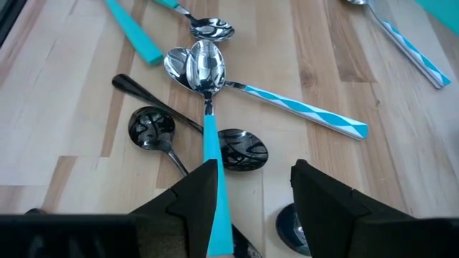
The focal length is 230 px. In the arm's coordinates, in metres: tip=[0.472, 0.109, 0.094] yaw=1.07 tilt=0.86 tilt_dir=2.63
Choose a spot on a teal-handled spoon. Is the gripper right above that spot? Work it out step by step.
Teal-handled spoon: pixel (208, 79)
Where the gripper would land: (244, 205)
Gap right in the image ≈ -0.033 m
Gap up in the image ≈ 0.108 m
Image right, in the arm's axes = (cos(yaw), sin(yaw)) = (cos(1.07), sin(1.07)) = (0.480, 0.877)
Image up, in the arm's axes = (-sin(yaw), cos(yaw)) = (-0.877, 0.480)
Move = gap right * image right + gap up * image up = -0.033 * (0.480, 0.877) + 0.108 * (-0.877, 0.480) = (-0.111, 0.023) m
Goal = tip + move = (0.472, 0.109) + (-0.111, 0.023) = (0.361, 0.132) m
Length of the move = sqrt((-0.111)^2 + 0.023^2) = 0.113 m
Lined up (within 0.02 m)? 0.113 >= 0.02, so no
